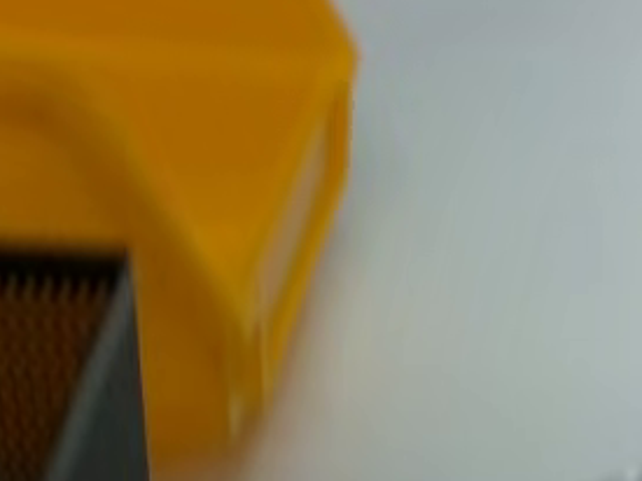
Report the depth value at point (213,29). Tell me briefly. About 0.416 meters from the camera.
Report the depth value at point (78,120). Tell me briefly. About 0.284 meters from the camera.
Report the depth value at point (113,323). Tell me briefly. About 0.228 meters from the camera.
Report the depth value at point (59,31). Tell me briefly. About 0.424 meters from the camera.
